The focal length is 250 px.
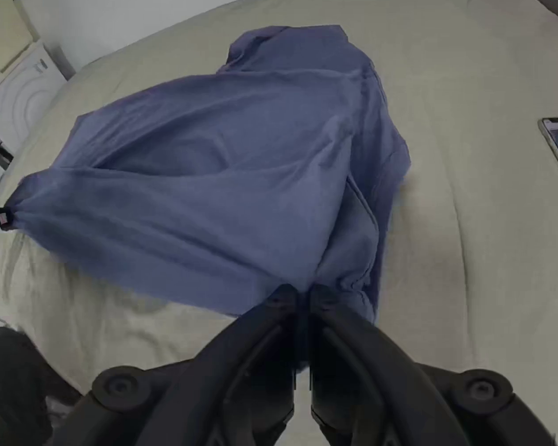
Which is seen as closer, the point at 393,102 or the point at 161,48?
the point at 393,102

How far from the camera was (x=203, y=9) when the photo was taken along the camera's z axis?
76.7 centimetres

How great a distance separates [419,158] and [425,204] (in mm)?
47

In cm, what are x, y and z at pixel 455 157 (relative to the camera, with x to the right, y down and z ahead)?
(15.9, -5.4, 18.5)

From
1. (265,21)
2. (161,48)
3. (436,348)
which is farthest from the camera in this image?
(161,48)

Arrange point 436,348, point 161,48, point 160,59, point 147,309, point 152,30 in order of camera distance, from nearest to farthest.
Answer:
point 436,348 < point 147,309 < point 160,59 < point 161,48 < point 152,30

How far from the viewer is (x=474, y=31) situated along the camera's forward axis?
0.800ft

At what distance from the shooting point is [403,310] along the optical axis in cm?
15.7

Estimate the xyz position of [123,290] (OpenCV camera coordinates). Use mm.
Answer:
(-158, 73, 224)

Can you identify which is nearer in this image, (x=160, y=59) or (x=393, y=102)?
(x=393, y=102)

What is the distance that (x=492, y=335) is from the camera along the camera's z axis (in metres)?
0.12

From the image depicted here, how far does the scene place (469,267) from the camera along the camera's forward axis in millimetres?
151

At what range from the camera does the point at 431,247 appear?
166 millimetres

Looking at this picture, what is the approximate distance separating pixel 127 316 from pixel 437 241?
0.28 metres

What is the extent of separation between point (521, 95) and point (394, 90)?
0.17 metres

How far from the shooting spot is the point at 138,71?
50.8 cm

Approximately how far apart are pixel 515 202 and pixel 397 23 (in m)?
0.37

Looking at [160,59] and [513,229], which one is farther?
[160,59]

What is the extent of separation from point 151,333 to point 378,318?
193 millimetres

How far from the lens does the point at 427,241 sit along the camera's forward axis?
169mm

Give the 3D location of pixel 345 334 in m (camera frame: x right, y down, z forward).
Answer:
(0.020, 0.036, 0.074)

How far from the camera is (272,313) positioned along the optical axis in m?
0.09

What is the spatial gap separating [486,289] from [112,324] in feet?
1.10
